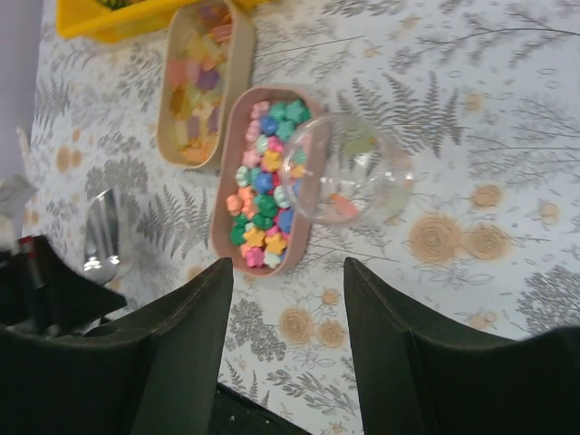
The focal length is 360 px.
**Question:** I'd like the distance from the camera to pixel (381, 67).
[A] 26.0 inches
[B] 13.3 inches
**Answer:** [B]

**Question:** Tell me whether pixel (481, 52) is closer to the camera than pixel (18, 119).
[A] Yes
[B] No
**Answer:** [A]

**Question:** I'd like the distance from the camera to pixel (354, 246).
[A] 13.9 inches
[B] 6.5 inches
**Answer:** [A]

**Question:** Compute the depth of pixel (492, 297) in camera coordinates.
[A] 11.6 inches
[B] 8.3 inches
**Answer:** [A]

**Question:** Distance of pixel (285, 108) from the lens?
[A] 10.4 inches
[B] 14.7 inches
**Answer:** [B]

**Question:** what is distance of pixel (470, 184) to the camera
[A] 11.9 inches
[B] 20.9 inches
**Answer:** [A]

